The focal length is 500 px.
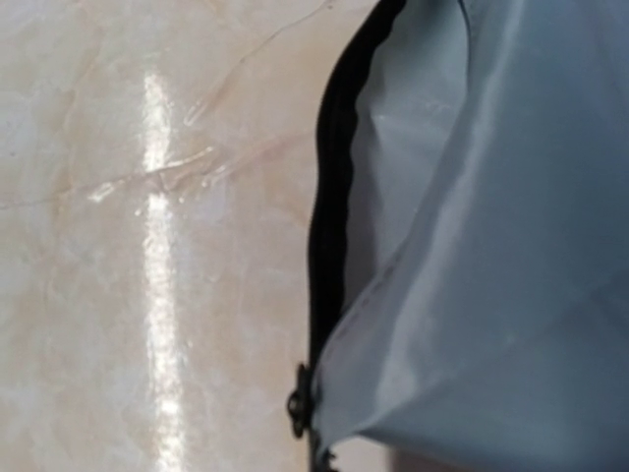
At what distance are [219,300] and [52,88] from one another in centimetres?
12.0

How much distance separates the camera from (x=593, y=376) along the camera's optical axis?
0.452ft

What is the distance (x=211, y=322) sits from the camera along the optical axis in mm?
162

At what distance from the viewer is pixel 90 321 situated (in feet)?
0.547

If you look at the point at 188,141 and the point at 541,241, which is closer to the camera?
the point at 541,241

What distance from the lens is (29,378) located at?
164 millimetres

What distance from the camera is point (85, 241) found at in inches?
6.87

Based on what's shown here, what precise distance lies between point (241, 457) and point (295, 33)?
153 mm

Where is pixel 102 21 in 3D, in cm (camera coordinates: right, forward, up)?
(-9.1, 20.1, 9.5)

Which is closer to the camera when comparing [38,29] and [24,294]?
[24,294]

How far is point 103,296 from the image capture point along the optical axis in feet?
0.553

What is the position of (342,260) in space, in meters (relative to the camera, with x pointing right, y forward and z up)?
(0.011, 0.163, -0.008)

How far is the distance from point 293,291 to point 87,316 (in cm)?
7.4

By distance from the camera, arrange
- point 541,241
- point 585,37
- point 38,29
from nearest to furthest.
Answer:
point 541,241 < point 585,37 < point 38,29

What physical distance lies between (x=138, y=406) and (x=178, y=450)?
20 mm

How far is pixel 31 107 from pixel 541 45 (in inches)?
8.26

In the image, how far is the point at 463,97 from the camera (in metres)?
0.173

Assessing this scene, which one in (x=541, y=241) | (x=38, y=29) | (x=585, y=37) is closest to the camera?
(x=541, y=241)

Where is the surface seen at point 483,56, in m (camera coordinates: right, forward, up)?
(0.066, 0.179, 0.068)

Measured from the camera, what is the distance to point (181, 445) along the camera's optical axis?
0.500ft

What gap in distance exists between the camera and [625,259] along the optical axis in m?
0.149

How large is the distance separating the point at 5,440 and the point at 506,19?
0.822ft
